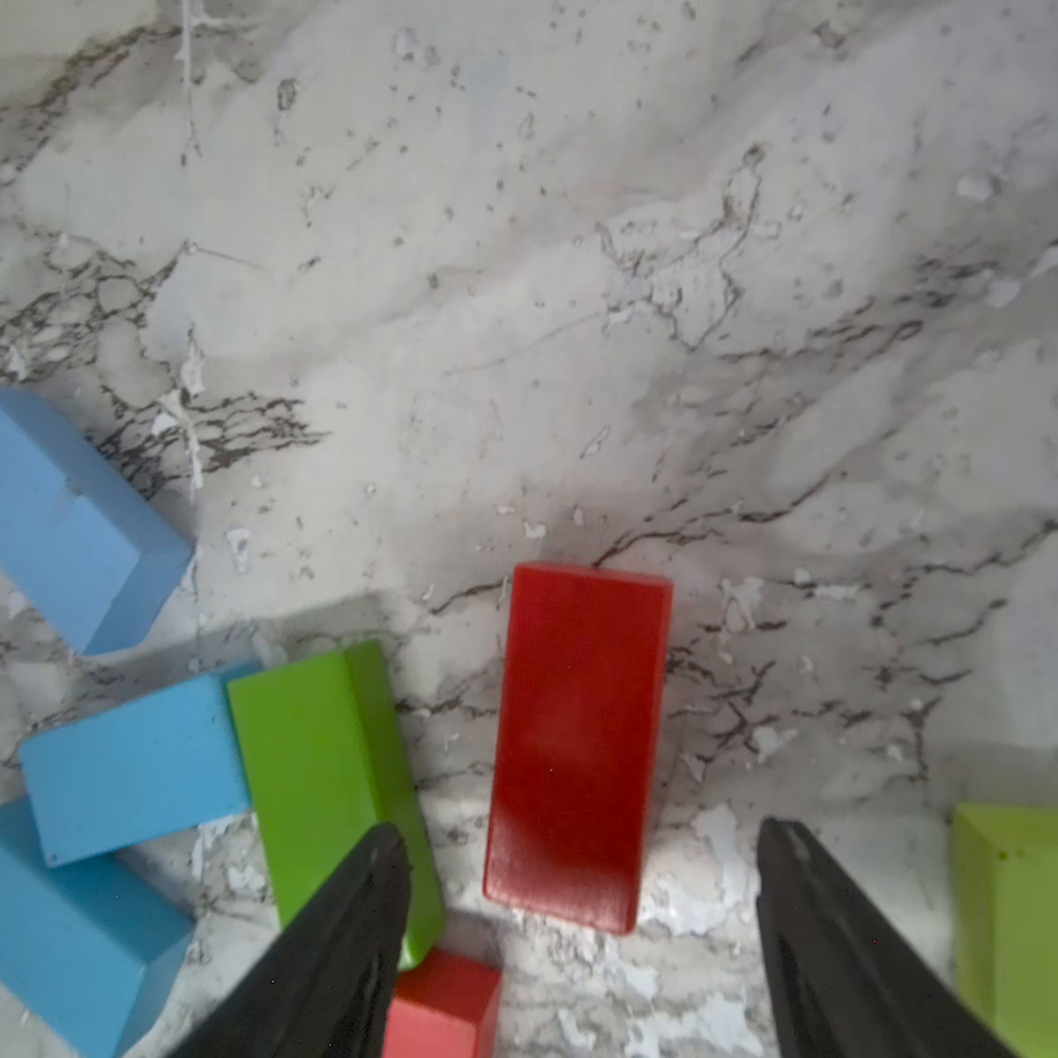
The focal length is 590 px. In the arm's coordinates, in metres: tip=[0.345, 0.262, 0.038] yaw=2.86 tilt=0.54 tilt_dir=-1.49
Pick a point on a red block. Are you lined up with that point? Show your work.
Red block: at (579, 733)
Where the gripper would land: (589, 824)
Gap right in the picture: about -0.001 m
Gap up in the picture: about 0.015 m
Picture right, in the arm's axes = (cos(yaw), sin(yaw)) = (cos(2.86), sin(2.86)) = (-0.961, 0.278)
Picture up, in the arm's axes = (-sin(yaw), cos(yaw)) = (-0.278, -0.961)
Move = gap right * picture right + gap up * picture up = -0.001 * (-0.961, 0.278) + 0.015 * (-0.278, -0.961) = (-0.003, -0.015) m
Goal = tip + move = (0.345, 0.262) + (-0.003, -0.015) = (0.342, 0.247) m
Length of the move = sqrt((-0.003)^2 + (-0.015)^2) = 0.015 m
Lined up (within 0.02 m)? 0.015 < 0.02, so yes
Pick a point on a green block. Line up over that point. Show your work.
Green block: at (315, 761)
Where the gripper would land: (589, 824)
Gap right in the picture: about -0.056 m
Gap up in the picture: about 0.007 m
Picture right, in the arm's axes = (cos(yaw), sin(yaw)) = (cos(2.86), sin(2.86)) = (-0.961, 0.278)
Picture up, in the arm's axes = (-sin(yaw), cos(yaw)) = (-0.278, -0.961)
Move = gap right * picture right + gap up * picture up = -0.056 * (-0.961, 0.278) + 0.007 * (-0.278, -0.961) = (0.052, -0.022) m
Goal = tip + move = (0.345, 0.262) + (0.052, -0.022) = (0.397, 0.240) m
Length of the move = sqrt(0.052^2 + (-0.022)^2) = 0.056 m
Lined up before the move (within 0.02 m)? 0.056 >= 0.02, so no
